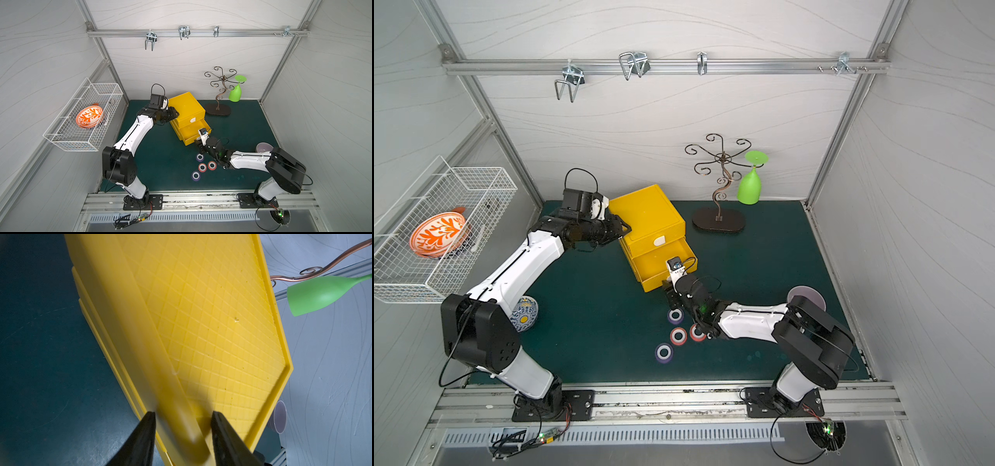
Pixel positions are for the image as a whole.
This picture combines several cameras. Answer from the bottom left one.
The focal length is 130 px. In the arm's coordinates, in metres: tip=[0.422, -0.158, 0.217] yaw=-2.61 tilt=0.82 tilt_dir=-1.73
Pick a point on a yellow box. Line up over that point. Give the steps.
Yellow box: at (211, 324)
Spot straight below the gripper: (185, 420)
Offset right in the image ≈ 0.014 m
Offset up in the image ≈ 0.066 m
Image right, in the arm's axes = (cos(yaw), sin(yaw)) = (cos(-2.61), sin(-2.61)) = (-0.862, -0.507)
Image up, in the arm's axes = (-sin(yaw), cos(yaw)) = (0.507, -0.862)
Move = offset right · image right + offset up · image up = 0.014 · (-0.862, -0.507) + 0.066 · (0.507, -0.862) = (0.021, -0.064) m
Target = tip + move = (0.422, -0.158) + (0.021, -0.064) = (0.443, -0.222) m
Distance to move = √(0.021² + (-0.064)²) = 0.067 m
Lined up already (within 0.02 m)? 0.067 ≥ 0.02, so no
